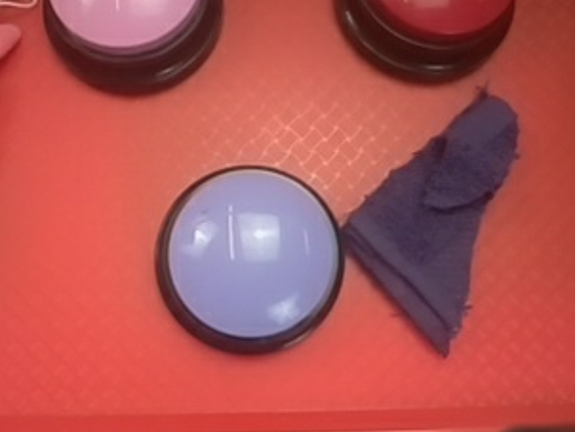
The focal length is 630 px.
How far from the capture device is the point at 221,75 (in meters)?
0.335

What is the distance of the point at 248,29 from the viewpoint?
341 millimetres

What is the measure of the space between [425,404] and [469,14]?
0.629 feet

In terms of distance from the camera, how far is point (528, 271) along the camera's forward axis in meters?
0.325

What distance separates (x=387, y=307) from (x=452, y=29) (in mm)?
139

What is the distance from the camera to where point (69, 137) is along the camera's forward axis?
321mm

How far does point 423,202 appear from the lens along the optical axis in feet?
1.042

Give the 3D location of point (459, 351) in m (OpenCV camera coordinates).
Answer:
(0.086, 0.067, 0.313)

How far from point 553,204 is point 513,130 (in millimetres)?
44

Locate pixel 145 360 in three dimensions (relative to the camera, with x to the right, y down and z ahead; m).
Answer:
(-0.069, 0.070, 0.300)

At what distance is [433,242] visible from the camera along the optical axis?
317 millimetres

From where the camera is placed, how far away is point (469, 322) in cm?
31.7

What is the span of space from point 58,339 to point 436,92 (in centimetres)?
23.1

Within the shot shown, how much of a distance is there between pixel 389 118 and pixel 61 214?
0.571ft

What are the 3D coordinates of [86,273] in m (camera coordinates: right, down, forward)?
(-0.100, 0.027, 0.307)

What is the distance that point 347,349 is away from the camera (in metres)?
0.309

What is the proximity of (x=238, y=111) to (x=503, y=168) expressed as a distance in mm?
137

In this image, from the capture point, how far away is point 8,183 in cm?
31.3
